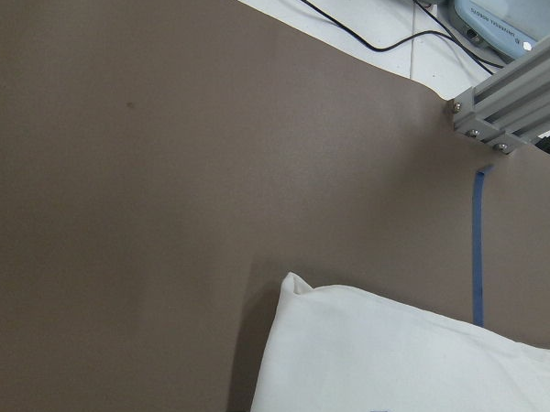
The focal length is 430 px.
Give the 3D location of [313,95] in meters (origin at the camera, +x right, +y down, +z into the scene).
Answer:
(0.028, -0.082, 0.318)

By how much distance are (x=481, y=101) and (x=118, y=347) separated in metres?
0.316

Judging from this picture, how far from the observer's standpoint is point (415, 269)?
12.05 inches

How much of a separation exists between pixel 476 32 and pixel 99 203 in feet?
1.861

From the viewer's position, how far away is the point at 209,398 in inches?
8.81

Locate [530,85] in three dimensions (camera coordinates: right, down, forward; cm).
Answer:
(18.5, -8.7, 30.6)

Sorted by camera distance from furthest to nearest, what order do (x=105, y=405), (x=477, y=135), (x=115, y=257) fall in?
(x=477, y=135) → (x=115, y=257) → (x=105, y=405)

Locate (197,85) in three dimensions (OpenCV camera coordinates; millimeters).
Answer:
(-51, -79, 280)

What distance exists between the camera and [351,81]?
1.108 feet

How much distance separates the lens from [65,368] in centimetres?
20.2

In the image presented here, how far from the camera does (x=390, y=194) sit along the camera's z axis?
31.8 cm

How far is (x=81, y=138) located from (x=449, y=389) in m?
0.281

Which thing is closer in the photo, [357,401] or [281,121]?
[357,401]

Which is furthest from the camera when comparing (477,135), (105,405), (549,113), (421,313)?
(477,135)

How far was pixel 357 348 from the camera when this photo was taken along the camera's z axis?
0.877ft

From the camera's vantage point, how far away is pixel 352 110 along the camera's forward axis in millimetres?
329

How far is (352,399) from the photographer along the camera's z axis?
10.05 inches

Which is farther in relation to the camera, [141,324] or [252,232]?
[252,232]

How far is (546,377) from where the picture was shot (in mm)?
323

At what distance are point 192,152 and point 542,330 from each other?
0.307 metres

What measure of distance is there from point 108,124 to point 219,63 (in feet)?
0.292

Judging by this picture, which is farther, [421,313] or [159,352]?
[421,313]

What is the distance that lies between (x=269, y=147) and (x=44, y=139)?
13.3 centimetres
